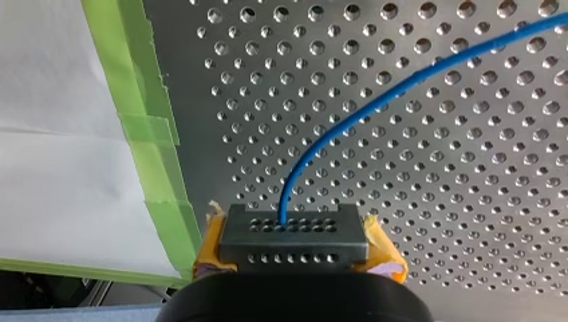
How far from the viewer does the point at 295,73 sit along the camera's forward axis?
0.844 ft

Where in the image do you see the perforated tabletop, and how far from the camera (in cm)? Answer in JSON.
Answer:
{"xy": [470, 201], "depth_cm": 30.5}

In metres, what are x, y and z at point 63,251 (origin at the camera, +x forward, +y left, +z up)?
(0.458, 0.251, -0.089)

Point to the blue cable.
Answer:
(283, 201)

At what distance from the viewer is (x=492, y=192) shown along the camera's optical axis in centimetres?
29.6

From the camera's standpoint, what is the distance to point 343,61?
0.809 ft

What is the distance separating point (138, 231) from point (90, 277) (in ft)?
0.48

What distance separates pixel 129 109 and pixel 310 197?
0.16m

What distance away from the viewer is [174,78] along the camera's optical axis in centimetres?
27.4

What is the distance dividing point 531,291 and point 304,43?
0.30 meters

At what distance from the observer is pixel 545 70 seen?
23.1cm

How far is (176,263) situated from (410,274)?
0.24 metres

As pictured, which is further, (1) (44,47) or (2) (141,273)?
(2) (141,273)

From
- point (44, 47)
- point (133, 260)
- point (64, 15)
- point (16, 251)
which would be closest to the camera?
point (64, 15)

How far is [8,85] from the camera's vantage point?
31.4 cm

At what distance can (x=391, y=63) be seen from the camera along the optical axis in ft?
0.80

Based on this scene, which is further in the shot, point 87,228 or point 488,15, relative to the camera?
point 87,228

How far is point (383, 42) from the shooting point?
0.782 feet

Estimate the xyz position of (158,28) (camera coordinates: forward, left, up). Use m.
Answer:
(0.252, 0.079, 0.089)
